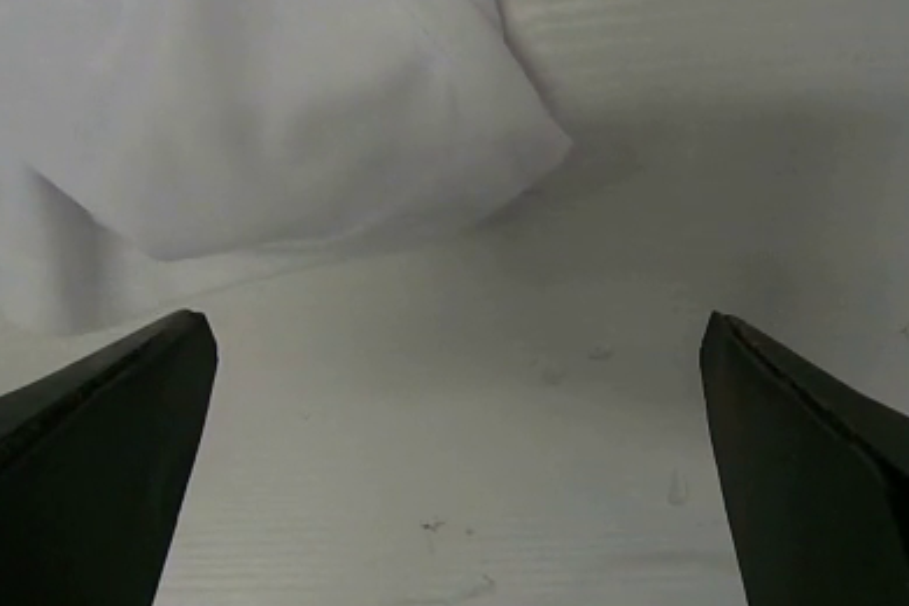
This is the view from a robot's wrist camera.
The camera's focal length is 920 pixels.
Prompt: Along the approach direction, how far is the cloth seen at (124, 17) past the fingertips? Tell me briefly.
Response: Roughly 3.9 inches ahead of the tips.

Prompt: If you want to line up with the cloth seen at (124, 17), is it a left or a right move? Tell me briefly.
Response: Should be left.

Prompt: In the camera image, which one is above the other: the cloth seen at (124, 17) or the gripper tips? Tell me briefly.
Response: The cloth seen at (124, 17) appears above the gripper tips in the camera image.

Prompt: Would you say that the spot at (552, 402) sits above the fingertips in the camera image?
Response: No.

